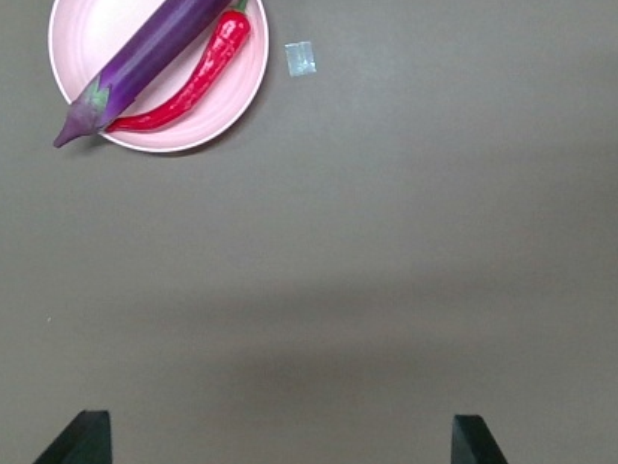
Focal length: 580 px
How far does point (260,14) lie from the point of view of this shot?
507 mm
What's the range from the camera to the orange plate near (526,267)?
not found
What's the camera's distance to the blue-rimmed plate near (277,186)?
no blue-rimmed plate in view
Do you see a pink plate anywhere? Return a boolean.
true
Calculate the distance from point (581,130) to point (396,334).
261 mm
